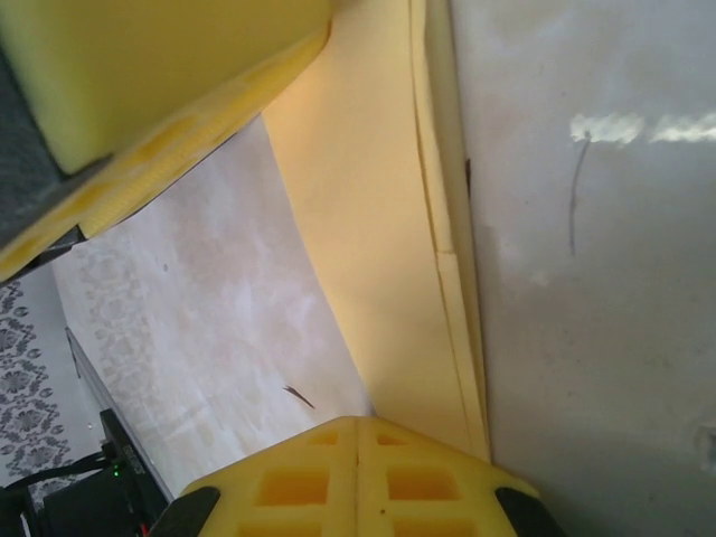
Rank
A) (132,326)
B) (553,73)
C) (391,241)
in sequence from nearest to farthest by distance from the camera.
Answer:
1. (553,73)
2. (391,241)
3. (132,326)

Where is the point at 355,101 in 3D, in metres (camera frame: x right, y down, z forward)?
(-0.001, -0.027, 0.069)

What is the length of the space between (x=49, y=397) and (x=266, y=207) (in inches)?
24.60

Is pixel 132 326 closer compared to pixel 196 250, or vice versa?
pixel 196 250

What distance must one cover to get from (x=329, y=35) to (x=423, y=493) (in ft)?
0.241

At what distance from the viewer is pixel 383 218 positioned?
0.233 ft

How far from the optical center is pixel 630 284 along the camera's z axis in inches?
1.92

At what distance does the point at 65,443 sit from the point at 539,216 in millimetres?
723

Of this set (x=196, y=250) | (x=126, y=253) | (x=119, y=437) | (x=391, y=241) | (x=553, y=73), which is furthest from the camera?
(x=119, y=437)

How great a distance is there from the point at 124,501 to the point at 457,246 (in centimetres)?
38.3

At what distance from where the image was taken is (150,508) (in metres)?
0.336

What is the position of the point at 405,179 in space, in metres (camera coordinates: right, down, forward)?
(0.007, -0.014, 0.065)

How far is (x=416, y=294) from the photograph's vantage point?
7.0 centimetres

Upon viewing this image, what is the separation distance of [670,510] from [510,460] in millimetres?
21

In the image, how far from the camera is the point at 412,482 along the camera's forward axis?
6.9 centimetres

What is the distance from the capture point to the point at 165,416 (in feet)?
0.796

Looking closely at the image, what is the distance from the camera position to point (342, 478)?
6.6 cm

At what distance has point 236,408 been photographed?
152mm

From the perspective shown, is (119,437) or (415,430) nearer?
(415,430)

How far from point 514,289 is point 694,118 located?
27 millimetres

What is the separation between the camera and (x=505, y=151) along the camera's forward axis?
2.22 inches

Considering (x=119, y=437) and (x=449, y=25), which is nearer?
(x=449, y=25)

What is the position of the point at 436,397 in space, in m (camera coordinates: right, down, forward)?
(0.013, 0.021, 0.074)
